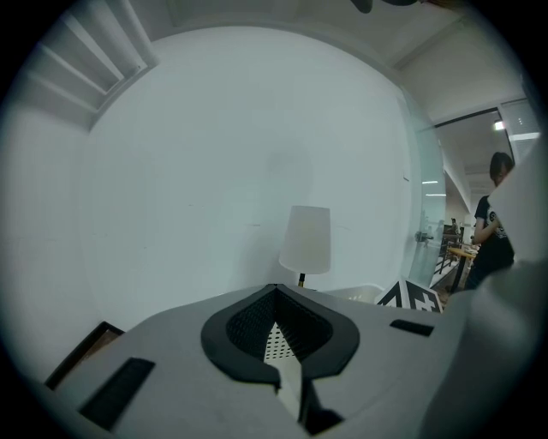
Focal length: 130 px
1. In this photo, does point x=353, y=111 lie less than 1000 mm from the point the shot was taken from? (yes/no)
Yes.
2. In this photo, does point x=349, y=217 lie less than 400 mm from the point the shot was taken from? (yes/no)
No.
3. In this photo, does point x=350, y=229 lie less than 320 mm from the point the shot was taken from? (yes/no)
No.
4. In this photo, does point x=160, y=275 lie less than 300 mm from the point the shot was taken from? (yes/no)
No.
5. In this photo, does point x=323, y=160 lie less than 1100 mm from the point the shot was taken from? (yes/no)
Yes.
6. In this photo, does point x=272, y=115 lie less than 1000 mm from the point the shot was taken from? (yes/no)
Yes.
